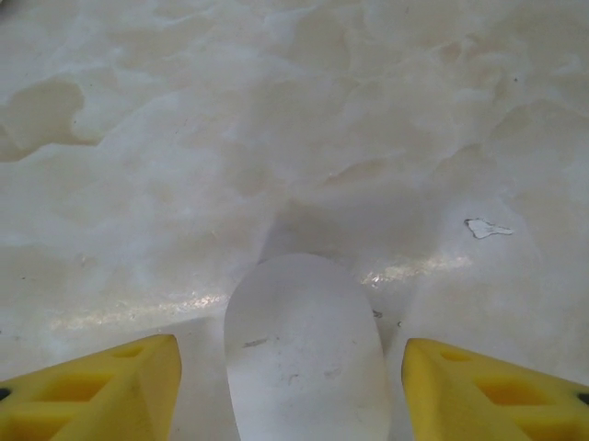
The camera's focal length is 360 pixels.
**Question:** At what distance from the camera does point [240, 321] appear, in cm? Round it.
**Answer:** 10 cm

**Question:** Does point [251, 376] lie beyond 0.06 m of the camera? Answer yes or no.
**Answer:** yes

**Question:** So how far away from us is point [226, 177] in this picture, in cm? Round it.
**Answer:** 12 cm

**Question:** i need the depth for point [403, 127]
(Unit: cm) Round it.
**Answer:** 13 cm

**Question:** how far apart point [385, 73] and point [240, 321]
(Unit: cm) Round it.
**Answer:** 10 cm

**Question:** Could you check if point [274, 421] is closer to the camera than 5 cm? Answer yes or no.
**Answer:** no

